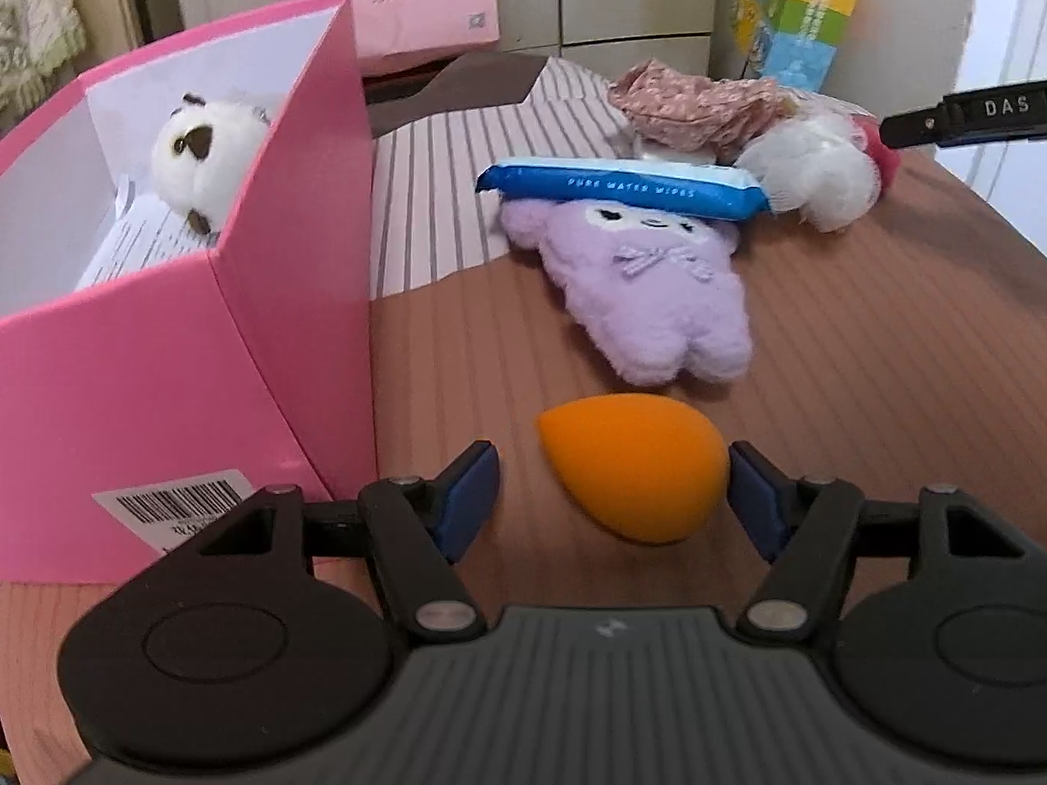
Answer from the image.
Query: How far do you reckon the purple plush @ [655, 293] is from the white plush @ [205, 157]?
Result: About 22.2 cm.
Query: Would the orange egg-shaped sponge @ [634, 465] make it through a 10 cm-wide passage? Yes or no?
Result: Yes.
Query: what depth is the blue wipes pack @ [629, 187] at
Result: About 22.6 cm.
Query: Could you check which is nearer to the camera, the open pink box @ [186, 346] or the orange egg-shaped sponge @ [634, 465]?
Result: The open pink box.
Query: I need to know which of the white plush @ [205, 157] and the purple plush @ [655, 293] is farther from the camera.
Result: The white plush.
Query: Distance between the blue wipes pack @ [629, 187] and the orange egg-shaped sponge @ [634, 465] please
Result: About 12.7 cm.
